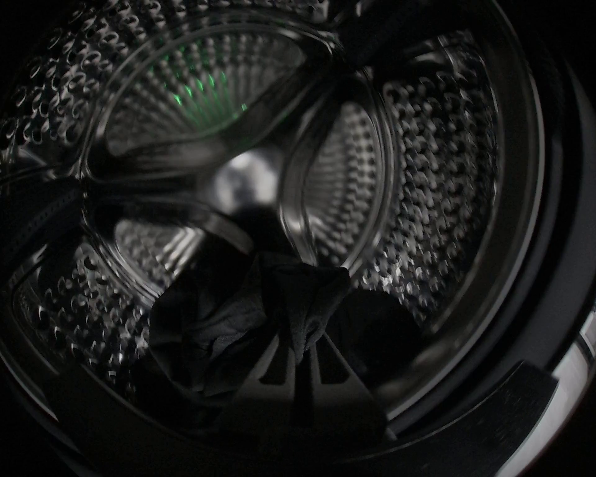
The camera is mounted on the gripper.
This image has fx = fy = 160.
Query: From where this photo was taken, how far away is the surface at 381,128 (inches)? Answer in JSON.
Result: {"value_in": 8.5}
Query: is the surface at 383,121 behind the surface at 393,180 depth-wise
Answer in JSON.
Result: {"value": false}
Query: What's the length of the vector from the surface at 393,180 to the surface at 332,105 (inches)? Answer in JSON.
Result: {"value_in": 6.4}
